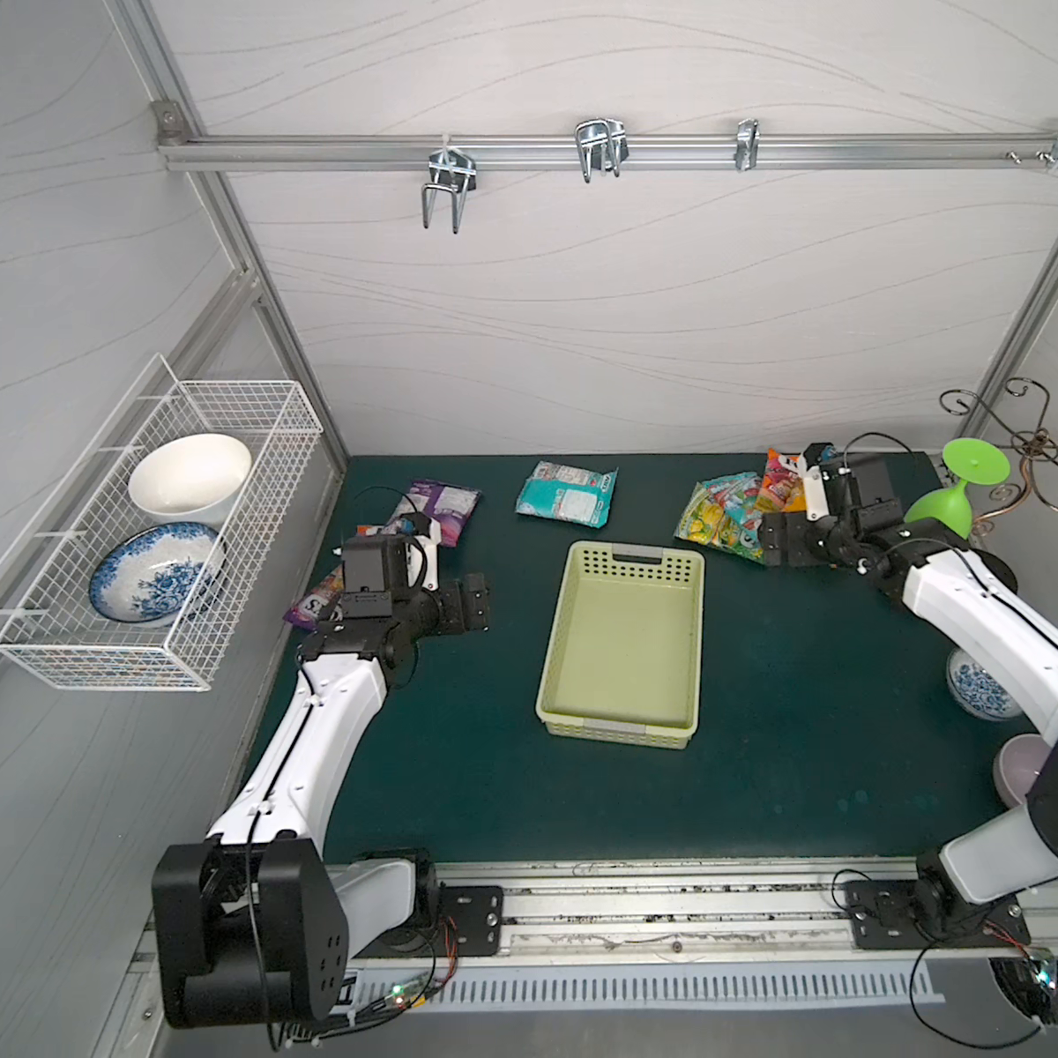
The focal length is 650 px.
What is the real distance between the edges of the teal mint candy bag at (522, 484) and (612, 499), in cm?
17.2
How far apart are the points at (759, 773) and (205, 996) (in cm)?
64.5
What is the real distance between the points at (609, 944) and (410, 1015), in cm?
22.0
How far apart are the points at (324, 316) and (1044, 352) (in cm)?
115.8
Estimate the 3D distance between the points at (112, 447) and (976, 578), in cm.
87.8
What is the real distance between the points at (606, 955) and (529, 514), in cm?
67.2
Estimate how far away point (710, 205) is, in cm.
91.2
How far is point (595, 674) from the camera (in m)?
0.952
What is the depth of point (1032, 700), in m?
0.491
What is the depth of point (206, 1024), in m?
0.404
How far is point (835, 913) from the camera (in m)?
0.763
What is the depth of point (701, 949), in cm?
74.0
